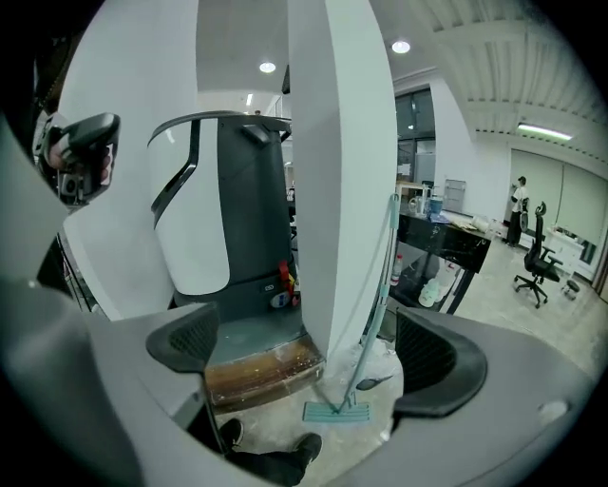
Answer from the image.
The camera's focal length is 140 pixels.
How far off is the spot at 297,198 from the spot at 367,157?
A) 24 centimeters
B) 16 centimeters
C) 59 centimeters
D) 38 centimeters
A) 24 centimeters
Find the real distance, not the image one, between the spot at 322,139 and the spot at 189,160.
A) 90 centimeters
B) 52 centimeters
B) 52 centimeters
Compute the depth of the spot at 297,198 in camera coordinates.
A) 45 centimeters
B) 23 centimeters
A) 45 centimeters
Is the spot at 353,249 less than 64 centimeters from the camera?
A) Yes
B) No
A) Yes
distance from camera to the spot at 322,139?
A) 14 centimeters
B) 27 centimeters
B) 27 centimeters
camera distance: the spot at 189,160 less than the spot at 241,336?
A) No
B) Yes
B) Yes
